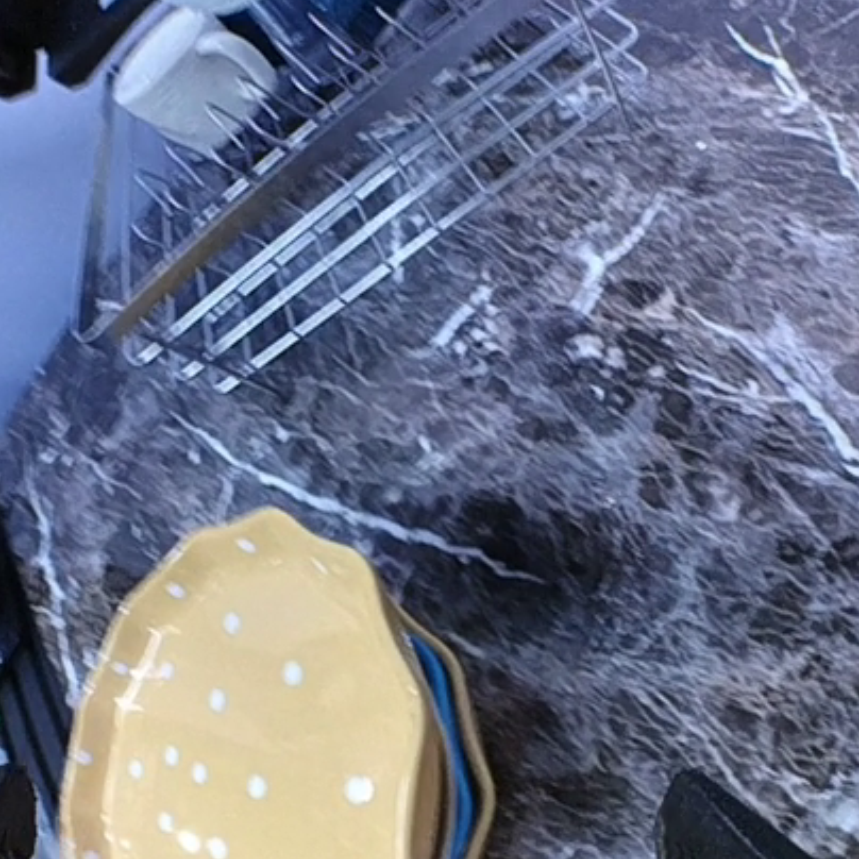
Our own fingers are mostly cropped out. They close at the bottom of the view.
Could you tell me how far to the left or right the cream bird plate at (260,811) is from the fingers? Maybe 29 millimetres to the left.
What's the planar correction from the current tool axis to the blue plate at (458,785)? Go 32 millimetres to the right and 87 millimetres down.
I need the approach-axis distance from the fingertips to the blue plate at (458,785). I'd say 75 millimetres.
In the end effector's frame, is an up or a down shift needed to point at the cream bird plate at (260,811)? You'd move down.
